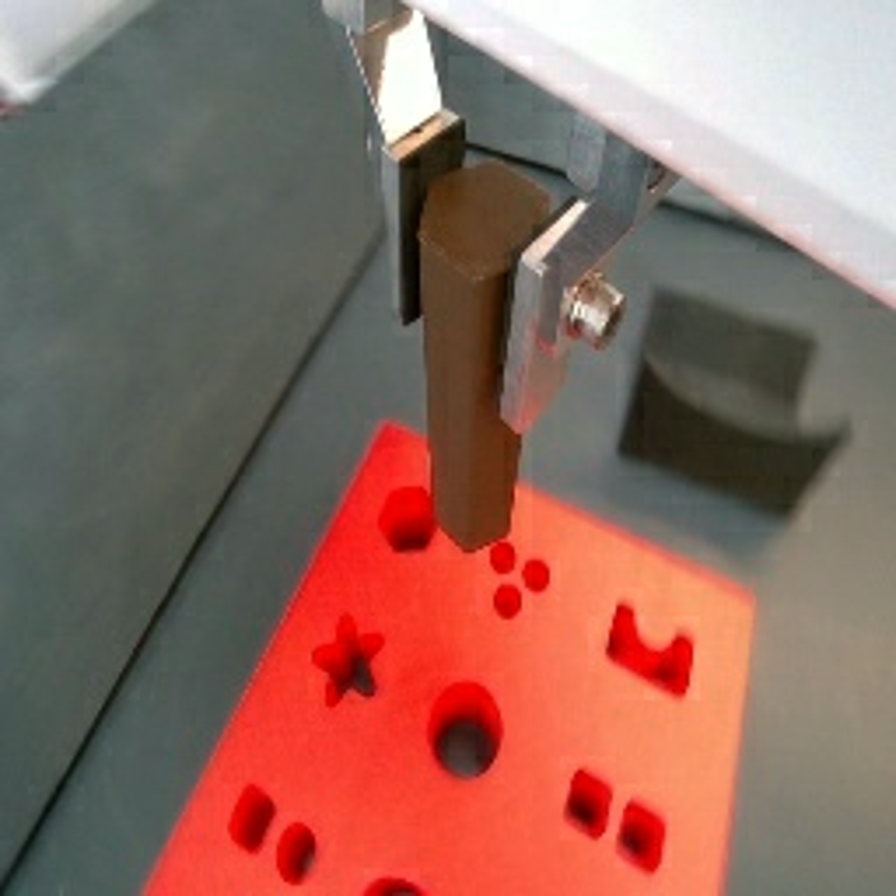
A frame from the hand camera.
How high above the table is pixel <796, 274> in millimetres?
0 millimeters.
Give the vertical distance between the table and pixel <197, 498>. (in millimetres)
18 millimeters.
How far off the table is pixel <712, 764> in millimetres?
49 millimeters.
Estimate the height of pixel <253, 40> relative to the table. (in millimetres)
126 millimeters.
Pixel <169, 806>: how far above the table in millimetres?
0 millimeters.
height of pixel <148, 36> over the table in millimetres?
158 millimeters.
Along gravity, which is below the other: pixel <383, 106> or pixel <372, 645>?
Pixel <372, 645>.
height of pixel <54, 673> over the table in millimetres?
32 millimeters.
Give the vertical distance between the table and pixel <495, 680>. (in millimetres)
50 millimeters.
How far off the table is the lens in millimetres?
328 millimeters.
